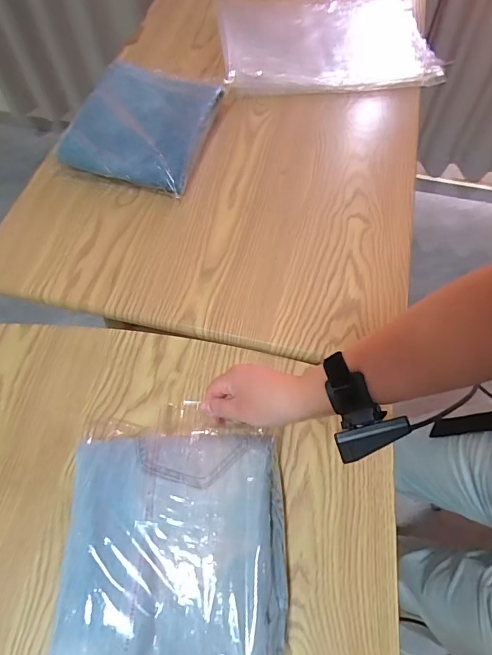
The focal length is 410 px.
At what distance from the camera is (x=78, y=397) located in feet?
1.592

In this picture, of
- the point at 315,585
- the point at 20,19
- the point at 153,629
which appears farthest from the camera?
the point at 20,19

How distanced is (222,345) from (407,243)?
30.9cm

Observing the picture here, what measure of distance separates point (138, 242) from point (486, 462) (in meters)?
0.542

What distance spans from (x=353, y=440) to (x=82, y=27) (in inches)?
59.10

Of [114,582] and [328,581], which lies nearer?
[114,582]

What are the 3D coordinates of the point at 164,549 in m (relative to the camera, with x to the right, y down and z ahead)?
(-0.073, 0.199, 0.370)

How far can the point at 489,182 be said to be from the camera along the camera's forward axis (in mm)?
1547

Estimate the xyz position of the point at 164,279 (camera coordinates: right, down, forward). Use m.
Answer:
(-0.111, -0.065, 0.560)

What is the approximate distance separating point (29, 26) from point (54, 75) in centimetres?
16.0

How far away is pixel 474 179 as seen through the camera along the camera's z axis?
1.544 meters

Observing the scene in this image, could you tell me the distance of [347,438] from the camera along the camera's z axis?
390 millimetres

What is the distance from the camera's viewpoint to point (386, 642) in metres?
0.383

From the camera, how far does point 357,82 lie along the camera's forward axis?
0.770 metres

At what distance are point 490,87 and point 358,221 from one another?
1.041 m

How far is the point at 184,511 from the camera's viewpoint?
384 mm

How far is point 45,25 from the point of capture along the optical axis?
1307mm

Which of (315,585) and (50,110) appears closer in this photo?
(315,585)

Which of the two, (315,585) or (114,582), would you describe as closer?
(114,582)

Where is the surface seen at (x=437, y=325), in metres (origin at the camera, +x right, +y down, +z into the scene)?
(0.159, -0.002, 0.342)

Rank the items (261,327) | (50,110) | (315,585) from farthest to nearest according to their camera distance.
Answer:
(50,110) → (261,327) → (315,585)

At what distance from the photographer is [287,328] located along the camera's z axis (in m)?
0.527

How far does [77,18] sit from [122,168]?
100.6 cm
